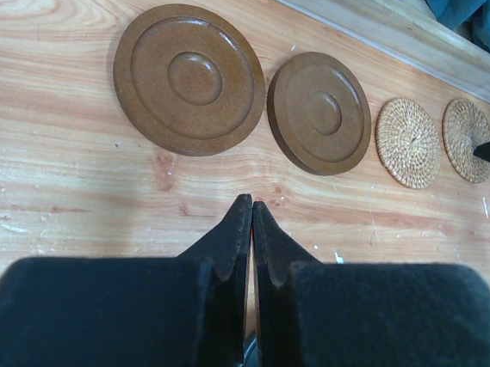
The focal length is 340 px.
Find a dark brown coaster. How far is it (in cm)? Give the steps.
Position in the image: (189, 78)
Endpoints: (131, 23), (245, 137)
Span in the image = √((245 − 131)² + (137 − 23)²) = 161 px
True span ≈ 10.7 cm
Depth = focal length × true span / span in the image = 340 × 10.7 / 161 = 22.6 cm
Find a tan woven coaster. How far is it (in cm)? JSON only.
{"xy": [408, 143], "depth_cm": 34.9}
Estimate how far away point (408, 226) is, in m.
0.337
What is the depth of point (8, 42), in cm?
19.1
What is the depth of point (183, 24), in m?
0.238
